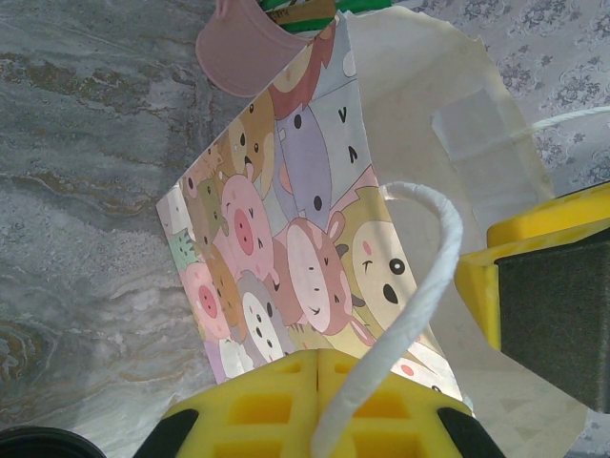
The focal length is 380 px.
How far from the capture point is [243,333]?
10.06 inches

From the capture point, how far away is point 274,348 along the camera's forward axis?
217 millimetres

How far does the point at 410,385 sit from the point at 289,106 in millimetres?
119

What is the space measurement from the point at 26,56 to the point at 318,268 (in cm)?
32.6

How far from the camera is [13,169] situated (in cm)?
28.5

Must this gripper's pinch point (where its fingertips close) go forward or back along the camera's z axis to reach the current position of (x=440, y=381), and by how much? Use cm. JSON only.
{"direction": "forward", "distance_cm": 3.5}

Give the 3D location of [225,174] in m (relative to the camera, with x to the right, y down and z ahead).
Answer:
(-0.049, -0.032, 0.217)

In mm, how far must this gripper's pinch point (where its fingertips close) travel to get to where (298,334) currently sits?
94

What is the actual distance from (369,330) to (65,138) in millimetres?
308

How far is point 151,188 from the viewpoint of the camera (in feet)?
1.135

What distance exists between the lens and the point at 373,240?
127 millimetres

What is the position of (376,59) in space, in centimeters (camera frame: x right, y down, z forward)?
(3.3, -8.4, 18.5)

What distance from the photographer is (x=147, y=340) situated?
1.027 ft

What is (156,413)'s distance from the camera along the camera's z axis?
0.304 metres

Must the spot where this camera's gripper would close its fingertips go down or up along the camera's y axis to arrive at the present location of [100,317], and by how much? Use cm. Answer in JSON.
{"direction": "down", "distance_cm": 3.5}

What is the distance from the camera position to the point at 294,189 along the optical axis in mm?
161

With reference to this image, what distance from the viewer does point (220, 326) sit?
291 millimetres

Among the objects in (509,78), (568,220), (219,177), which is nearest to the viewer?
(568,220)

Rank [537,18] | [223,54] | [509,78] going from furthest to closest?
[509,78]
[537,18]
[223,54]

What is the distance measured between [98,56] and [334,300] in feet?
1.118

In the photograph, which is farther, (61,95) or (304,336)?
(61,95)

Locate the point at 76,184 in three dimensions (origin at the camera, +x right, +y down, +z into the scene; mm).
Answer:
(-194, -37, 309)

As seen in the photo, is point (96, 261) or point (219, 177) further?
point (96, 261)

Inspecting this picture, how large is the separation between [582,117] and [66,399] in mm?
655

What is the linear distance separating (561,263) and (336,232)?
0.072 metres

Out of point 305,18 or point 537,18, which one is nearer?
point 305,18

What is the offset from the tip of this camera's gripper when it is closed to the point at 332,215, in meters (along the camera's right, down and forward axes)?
(0.007, -0.040, 0.049)
